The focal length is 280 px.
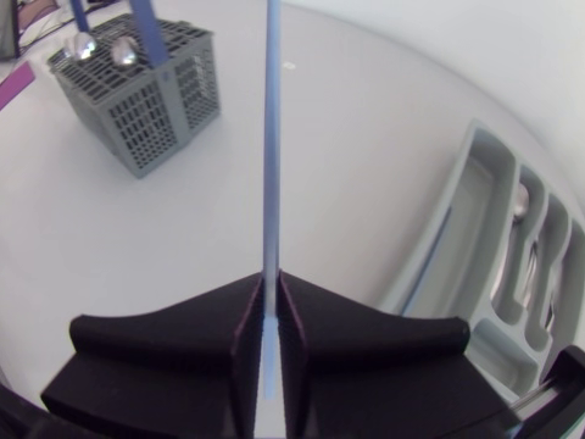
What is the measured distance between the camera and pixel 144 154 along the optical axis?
10.33 inches

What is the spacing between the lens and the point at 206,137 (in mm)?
317

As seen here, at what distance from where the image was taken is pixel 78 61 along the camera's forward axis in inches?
8.02

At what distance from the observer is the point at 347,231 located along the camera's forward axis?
0.901 feet

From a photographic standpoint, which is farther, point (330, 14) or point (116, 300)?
point (330, 14)

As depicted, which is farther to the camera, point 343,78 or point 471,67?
point 471,67

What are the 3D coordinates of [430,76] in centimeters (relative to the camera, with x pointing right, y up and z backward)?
(27.4, 27.1, -43.7)

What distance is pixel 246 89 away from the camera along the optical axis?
1.190ft

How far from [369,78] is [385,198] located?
23.4 centimetres

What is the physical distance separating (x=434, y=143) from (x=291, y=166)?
0.214 metres

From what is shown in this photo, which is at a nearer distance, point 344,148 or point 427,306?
point 427,306

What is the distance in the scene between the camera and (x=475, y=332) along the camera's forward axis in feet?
0.695

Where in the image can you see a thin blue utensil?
(269, 145)

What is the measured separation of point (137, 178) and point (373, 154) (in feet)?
0.933

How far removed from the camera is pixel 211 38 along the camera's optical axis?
233 mm

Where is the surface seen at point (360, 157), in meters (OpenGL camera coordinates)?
(0.082, 0.073, -0.320)

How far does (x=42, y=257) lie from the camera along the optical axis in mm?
223

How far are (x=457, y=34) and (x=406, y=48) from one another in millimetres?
126
